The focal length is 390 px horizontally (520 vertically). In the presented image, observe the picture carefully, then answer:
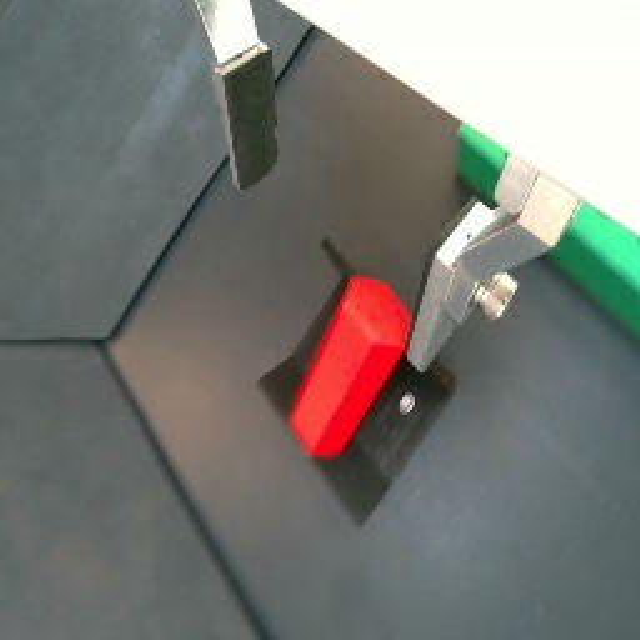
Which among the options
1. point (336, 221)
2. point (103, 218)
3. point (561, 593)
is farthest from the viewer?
point (103, 218)

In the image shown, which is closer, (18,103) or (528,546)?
(528,546)

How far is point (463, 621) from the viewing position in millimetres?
288

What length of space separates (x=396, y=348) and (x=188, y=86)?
0.29m

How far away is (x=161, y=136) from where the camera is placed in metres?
0.39

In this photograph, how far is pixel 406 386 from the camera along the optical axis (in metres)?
0.32

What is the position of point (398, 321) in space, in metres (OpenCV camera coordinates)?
(0.057, 0.001, 0.260)

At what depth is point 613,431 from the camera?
0.28m

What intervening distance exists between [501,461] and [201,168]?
0.35 meters

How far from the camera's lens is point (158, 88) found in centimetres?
38.1

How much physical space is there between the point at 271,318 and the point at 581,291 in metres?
0.26

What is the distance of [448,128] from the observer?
0.35 meters

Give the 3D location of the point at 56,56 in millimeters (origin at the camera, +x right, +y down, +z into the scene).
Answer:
(-236, -182, 355)

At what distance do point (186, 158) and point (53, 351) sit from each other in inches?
8.25

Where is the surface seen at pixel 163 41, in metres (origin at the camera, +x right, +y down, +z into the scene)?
(-0.144, -0.202, 0.373)

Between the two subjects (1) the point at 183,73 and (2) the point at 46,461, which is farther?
(1) the point at 183,73

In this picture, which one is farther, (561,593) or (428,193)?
(428,193)

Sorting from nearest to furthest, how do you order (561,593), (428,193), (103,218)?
1. (561,593)
2. (428,193)
3. (103,218)

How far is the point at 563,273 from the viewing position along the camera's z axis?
0.30m

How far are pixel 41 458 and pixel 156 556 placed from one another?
0.423 feet

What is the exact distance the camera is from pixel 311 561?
33.0cm

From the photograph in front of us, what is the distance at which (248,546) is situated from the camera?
1.145ft

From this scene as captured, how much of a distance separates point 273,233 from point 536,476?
0.27 meters
